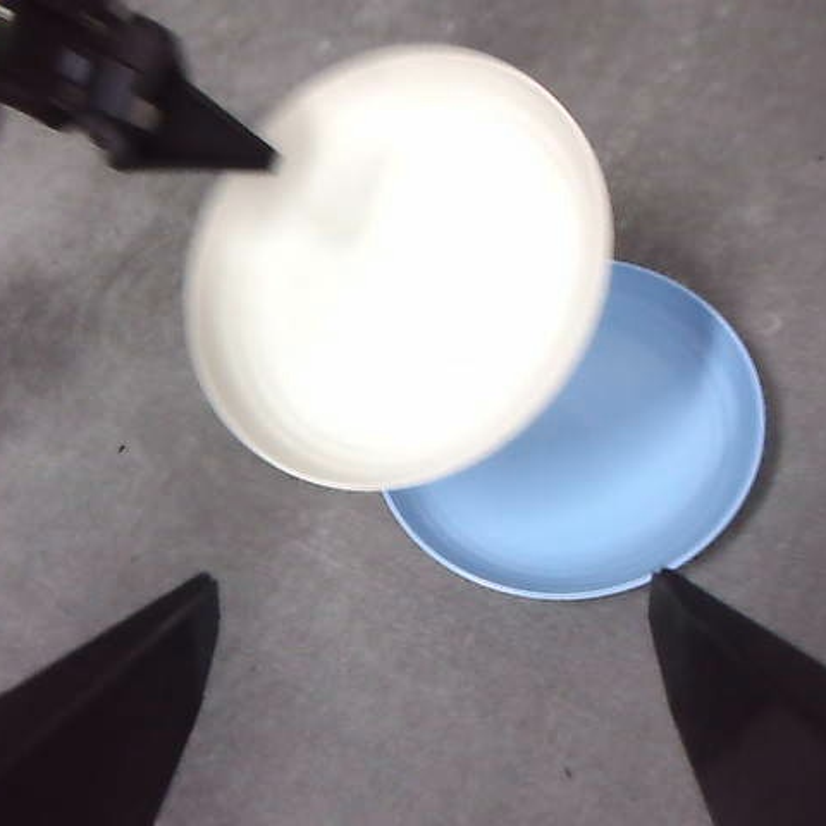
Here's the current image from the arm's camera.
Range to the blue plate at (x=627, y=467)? about 402 mm
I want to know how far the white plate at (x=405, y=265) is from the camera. about 357 mm
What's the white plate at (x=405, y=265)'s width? about 200 mm
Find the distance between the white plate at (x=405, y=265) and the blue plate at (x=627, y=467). about 155 mm
